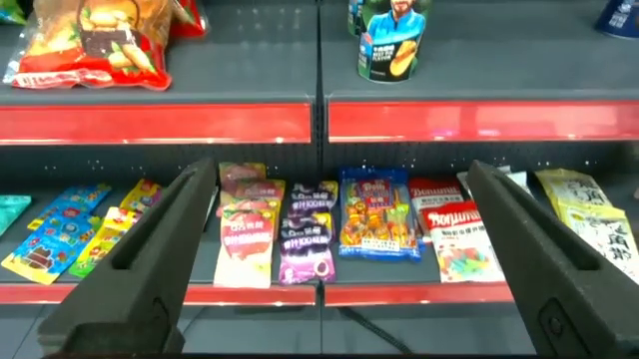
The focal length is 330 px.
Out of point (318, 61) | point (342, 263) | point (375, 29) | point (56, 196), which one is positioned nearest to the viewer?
point (375, 29)

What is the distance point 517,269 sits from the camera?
0.319 ft

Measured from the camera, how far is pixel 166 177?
0.801 metres

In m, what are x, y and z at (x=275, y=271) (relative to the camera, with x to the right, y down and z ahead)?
(-0.080, 0.164, 0.632)

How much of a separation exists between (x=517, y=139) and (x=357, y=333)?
752 mm

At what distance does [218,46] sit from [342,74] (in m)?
0.174

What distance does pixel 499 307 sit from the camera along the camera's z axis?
3.171 ft

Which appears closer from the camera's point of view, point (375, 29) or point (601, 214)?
point (375, 29)

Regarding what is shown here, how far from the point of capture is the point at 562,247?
0.086 metres

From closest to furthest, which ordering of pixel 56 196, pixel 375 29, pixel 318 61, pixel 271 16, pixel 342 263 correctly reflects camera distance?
1. pixel 375 29
2. pixel 318 61
3. pixel 271 16
4. pixel 342 263
5. pixel 56 196

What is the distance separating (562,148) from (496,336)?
53.9 cm

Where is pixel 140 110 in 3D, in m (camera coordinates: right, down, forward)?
(-0.177, -0.077, 0.329)

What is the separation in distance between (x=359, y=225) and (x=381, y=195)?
94mm

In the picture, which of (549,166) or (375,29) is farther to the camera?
(549,166)

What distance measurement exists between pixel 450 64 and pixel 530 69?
0.087 meters

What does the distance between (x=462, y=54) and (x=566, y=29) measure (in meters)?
0.182

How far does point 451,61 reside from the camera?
0.377 meters

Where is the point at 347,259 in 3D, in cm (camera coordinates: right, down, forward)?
(6.1, 14.4, 64.4)

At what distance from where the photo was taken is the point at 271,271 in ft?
2.066

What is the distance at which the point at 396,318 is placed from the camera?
37.23 inches

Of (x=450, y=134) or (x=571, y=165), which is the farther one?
(x=571, y=165)

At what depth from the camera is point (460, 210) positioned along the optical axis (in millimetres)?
673

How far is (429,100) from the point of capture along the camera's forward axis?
0.326 metres
